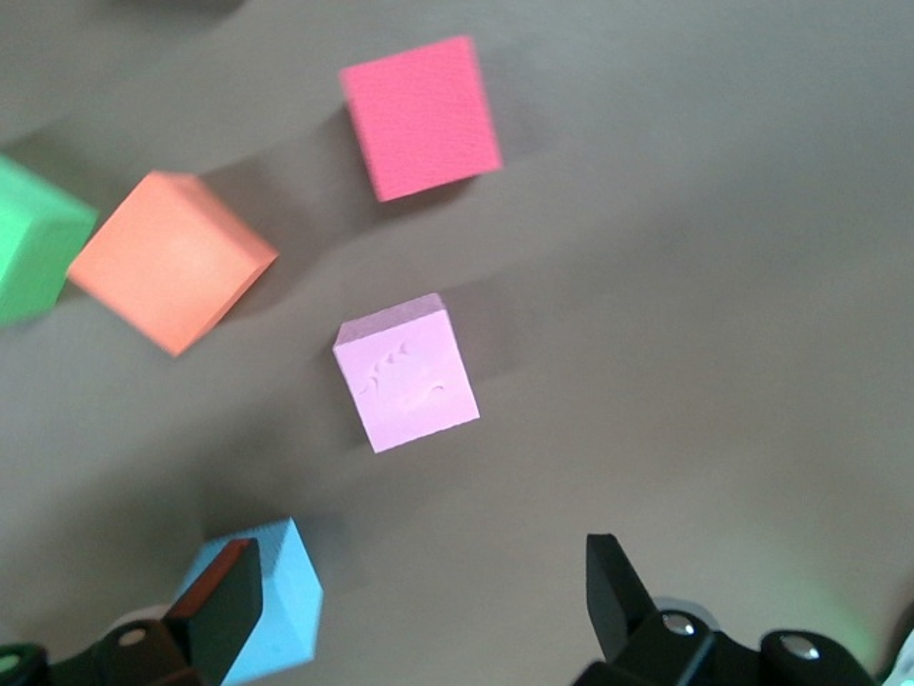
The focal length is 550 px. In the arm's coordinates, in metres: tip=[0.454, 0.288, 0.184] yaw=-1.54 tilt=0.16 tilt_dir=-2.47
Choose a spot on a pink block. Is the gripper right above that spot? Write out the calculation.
Pink block: at (397, 356)
Where the gripper would land: (412, 398)
Gap right in the picture ≈ -0.007 m
Gap up in the picture ≈ 0.023 m
Picture right, in the arm's axes = (cos(yaw), sin(yaw)) = (cos(-1.54), sin(-1.54)) = (0.031, -1.000)
Picture up, in the arm's axes = (-sin(yaw), cos(yaw)) = (1.000, 0.031)
Move = gap right × picture right + gap up × picture up = -0.007 × (0.031, -1.000) + 0.023 × (1.000, 0.031) = (0.023, 0.008) m
Target = tip + move = (0.454, 0.288) + (0.023, 0.008) = (0.477, 0.296) m
Length of the move = √(0.023² + 0.008²) = 0.024 m
Lined up (within 0.02 m)? 0.024 ≥ 0.02, so no
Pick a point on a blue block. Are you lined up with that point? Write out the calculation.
Blue block: at (280, 643)
Where the gripper would land: (412, 398)
Gap right in the picture ≈ -0.081 m
Gap up in the picture ≈ -0.142 m
Picture right, in the arm's axes = (cos(yaw), sin(yaw)) = (cos(-1.54), sin(-1.54)) = (0.031, -1.000)
Picture up, in the arm's axes = (-sin(yaw), cos(yaw)) = (1.000, 0.031)
Move = gap right × picture right + gap up × picture up = -0.081 × (0.031, -1.000) + (-0.142) × (1.000, 0.031) = (-0.145, 0.077) m
Target = tip + move = (0.454, 0.288) + (-0.145, 0.077) = (0.309, 0.365) m
Length of the move = √((-0.145)² + 0.077²) = 0.164 m
Lined up (within 0.02 m)? 0.164 ≥ 0.02, so no
